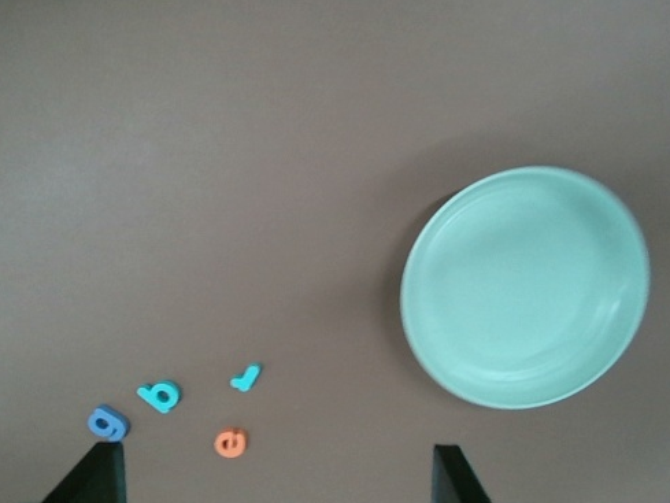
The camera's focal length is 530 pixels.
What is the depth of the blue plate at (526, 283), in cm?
41.2
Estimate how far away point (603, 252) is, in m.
0.432
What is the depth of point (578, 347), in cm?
44.9
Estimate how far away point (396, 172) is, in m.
0.421
